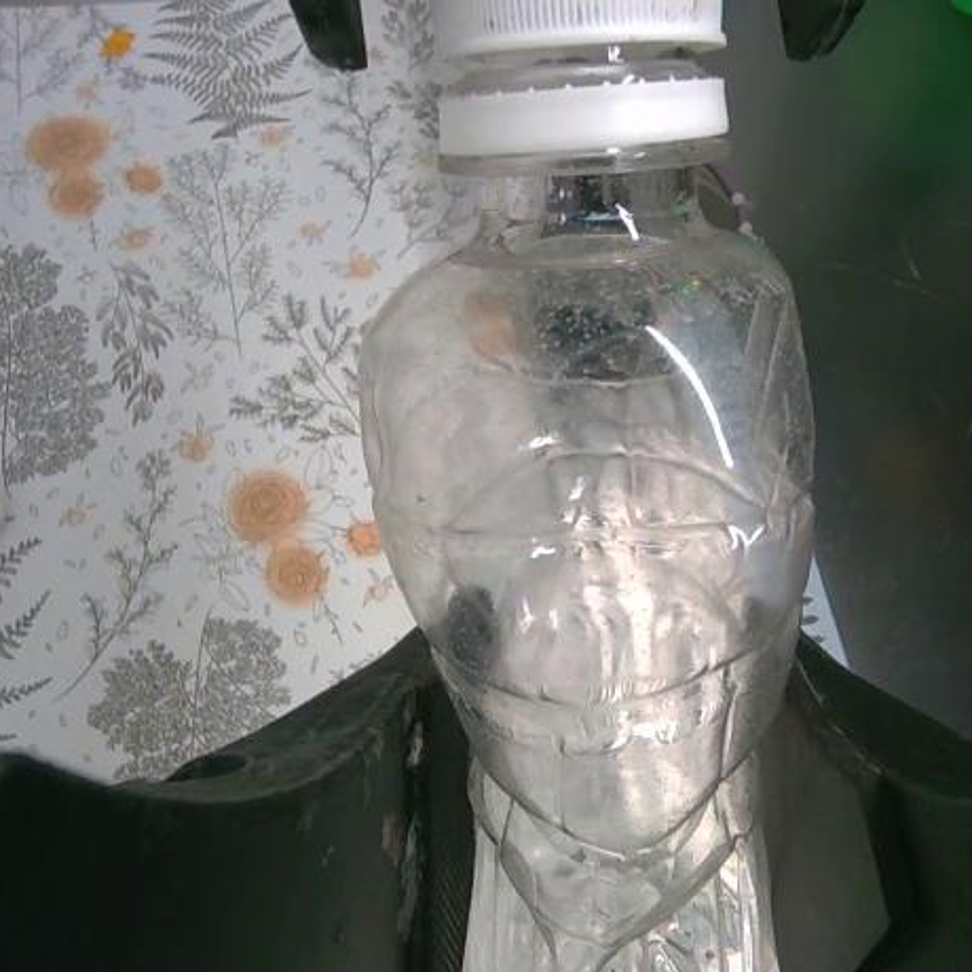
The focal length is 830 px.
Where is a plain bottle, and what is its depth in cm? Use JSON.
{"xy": [596, 571], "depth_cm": 8.1}
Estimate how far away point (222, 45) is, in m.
0.546
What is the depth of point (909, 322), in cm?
51.4
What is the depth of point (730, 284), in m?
0.087
